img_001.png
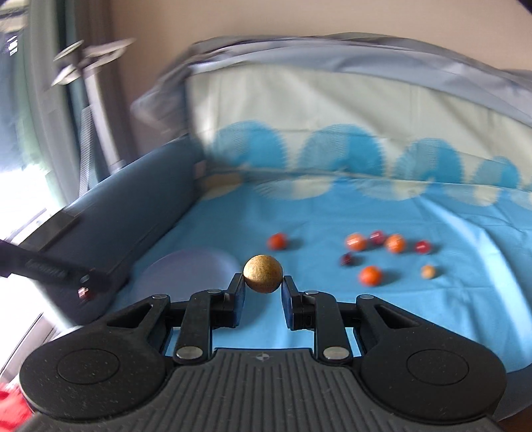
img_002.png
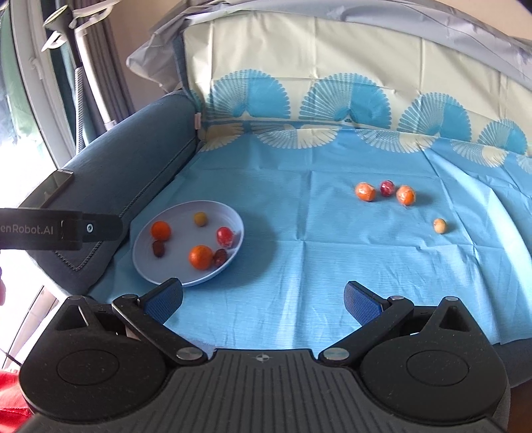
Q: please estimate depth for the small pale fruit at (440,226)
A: I'd say 36.1 cm.
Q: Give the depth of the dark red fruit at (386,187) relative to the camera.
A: Looks like 45.0 cm.
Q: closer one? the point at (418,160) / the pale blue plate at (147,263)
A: It's the pale blue plate at (147,263).
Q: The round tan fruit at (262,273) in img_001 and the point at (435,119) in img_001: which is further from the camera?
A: My answer is the point at (435,119) in img_001.
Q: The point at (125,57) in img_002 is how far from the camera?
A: I'd say 80.8 cm.
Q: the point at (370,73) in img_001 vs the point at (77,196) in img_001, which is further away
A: The point at (77,196) in img_001, it's more distant.
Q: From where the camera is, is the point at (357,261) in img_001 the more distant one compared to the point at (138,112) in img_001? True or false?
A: false
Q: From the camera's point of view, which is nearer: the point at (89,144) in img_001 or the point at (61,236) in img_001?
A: The point at (61,236) in img_001 is in front.
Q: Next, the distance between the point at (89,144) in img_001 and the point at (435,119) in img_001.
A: 116.4 cm
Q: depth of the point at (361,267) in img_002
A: Roughly 35.0 cm from the viewpoint.
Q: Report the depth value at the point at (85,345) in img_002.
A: 5.0 cm, roughly.
